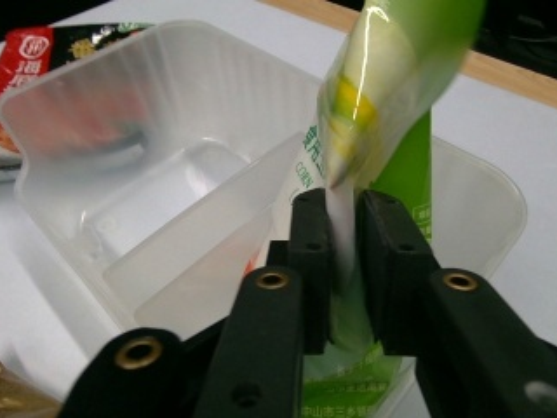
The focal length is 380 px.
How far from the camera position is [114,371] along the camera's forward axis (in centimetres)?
5.7

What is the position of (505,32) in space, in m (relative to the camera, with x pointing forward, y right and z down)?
(1.329, 0.843, -0.658)

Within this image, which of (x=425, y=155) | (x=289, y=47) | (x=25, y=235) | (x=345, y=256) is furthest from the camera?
(x=289, y=47)

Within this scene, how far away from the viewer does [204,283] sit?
0.17 metres

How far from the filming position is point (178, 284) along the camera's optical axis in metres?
0.16

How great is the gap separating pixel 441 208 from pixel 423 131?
6.9 cm

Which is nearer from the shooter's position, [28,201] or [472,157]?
[472,157]

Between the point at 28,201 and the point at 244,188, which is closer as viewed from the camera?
the point at 244,188

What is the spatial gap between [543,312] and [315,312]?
187 millimetres

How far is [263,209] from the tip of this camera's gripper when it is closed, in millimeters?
89

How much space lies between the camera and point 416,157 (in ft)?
0.39

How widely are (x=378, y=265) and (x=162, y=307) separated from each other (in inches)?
4.31

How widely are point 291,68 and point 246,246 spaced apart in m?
0.10

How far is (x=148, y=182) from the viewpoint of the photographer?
28.4cm

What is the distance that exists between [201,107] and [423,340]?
24.8 centimetres

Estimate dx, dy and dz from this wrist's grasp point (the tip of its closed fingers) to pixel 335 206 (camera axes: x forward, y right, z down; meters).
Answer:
(-0.017, -0.004, -0.007)

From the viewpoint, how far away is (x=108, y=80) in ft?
0.78

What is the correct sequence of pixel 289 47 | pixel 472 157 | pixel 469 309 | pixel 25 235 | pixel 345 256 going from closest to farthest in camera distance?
pixel 469 309 < pixel 345 256 < pixel 472 157 < pixel 25 235 < pixel 289 47

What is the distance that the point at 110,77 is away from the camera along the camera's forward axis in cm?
23.5

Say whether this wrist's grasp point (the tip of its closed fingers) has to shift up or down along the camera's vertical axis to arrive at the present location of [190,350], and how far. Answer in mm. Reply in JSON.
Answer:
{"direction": "down", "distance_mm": 18}

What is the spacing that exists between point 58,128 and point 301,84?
0.475ft

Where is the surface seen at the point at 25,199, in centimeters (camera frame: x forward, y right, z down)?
(21.4, -13.5, -0.5)

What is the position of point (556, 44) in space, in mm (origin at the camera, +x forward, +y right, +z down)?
(1515, 1190, -708)

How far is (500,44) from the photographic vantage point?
4.518 feet

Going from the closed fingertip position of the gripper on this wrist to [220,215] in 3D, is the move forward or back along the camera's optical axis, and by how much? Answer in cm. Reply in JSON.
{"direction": "forward", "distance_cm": 7.8}

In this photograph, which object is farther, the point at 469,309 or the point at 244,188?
the point at 244,188

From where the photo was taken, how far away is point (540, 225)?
232 millimetres
